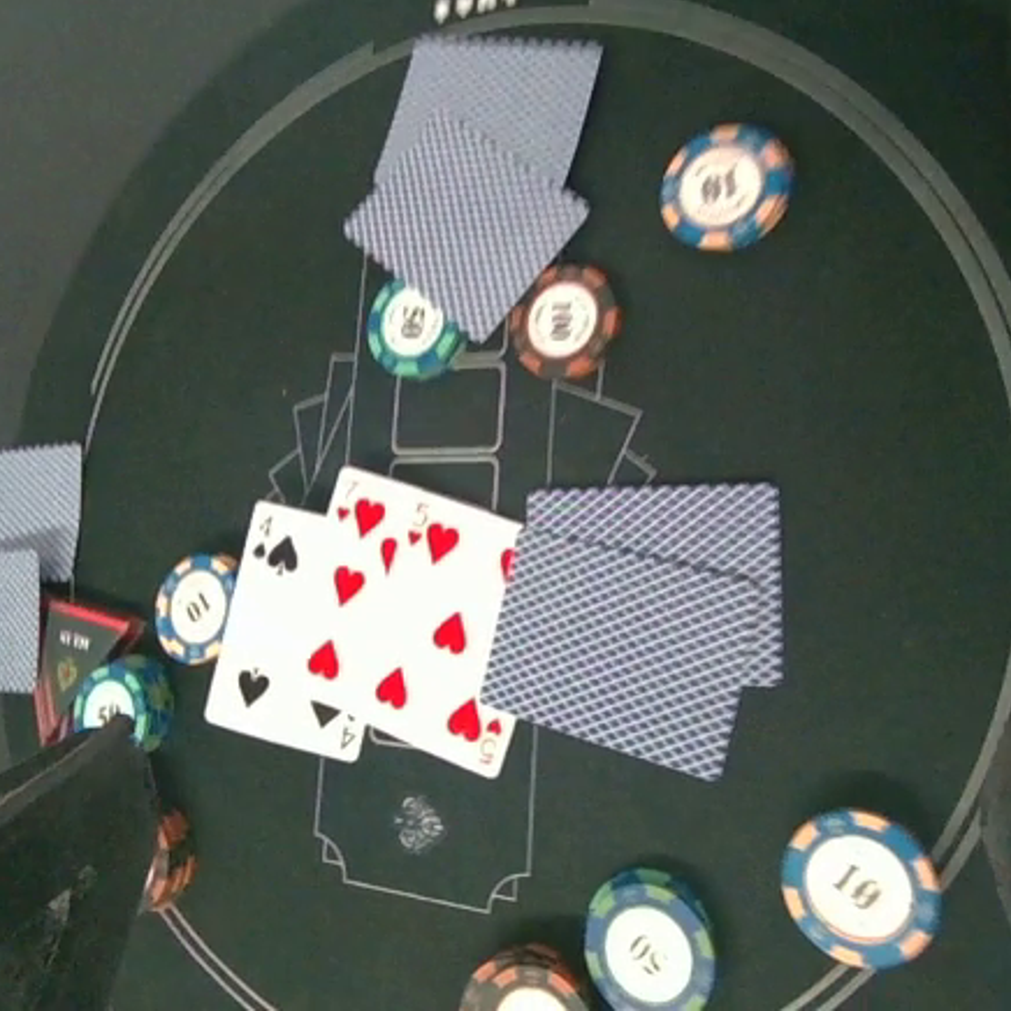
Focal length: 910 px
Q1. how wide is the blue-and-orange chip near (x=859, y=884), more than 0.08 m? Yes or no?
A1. No.

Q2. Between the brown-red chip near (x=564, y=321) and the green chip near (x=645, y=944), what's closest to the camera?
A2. green chip

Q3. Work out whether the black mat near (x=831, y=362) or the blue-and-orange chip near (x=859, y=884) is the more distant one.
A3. black mat

